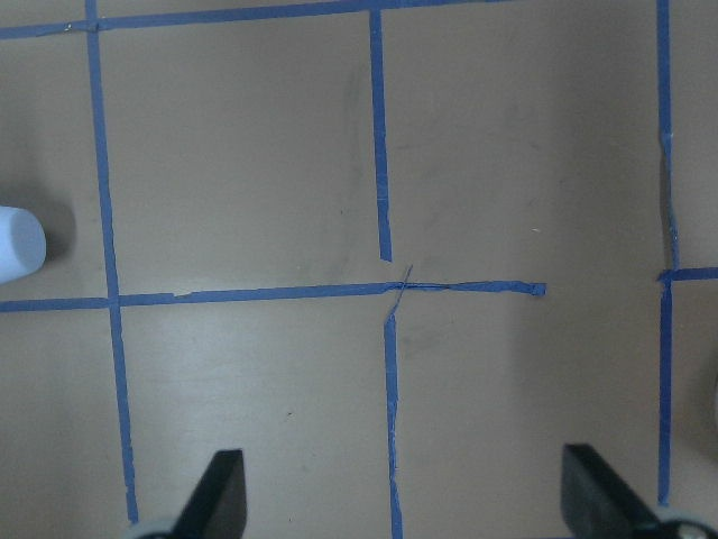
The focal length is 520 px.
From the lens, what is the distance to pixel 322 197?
1.481 ft

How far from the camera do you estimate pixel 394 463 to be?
18.38 inches

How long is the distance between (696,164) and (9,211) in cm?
56.8

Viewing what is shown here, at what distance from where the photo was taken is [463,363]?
1.501ft

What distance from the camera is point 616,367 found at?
45.2cm

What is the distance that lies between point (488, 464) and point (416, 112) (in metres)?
0.314

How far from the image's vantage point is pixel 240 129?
0.450 meters

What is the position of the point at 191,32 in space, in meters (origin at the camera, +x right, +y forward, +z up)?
(-0.145, 0.445, 0.205)

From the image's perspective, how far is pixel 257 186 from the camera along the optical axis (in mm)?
453

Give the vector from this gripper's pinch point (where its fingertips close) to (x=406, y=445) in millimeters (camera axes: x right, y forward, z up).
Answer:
(29, 305, -97)

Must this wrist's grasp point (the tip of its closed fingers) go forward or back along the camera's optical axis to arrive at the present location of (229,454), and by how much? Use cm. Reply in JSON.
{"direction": "back", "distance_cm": 1.9}

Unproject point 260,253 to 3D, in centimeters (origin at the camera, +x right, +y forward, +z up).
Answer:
(-8.7, 45.7, 1.6)

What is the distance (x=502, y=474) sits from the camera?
464 millimetres

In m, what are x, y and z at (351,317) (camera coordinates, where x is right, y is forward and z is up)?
(-0.008, 0.458, -0.040)

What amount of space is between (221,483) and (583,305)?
0.396 metres

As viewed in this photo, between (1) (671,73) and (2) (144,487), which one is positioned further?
(2) (144,487)

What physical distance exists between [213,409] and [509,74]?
389mm

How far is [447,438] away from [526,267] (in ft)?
0.545

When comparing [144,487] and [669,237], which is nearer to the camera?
[669,237]

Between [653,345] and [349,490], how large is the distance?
0.971 ft

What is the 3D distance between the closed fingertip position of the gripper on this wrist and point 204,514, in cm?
6.7

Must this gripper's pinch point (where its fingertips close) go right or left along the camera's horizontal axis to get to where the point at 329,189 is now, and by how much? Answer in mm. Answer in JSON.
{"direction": "left", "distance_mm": 39}

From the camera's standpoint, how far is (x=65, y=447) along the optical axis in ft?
1.566

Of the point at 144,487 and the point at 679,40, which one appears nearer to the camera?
the point at 679,40

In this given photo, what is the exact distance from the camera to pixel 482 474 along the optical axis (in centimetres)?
46.5
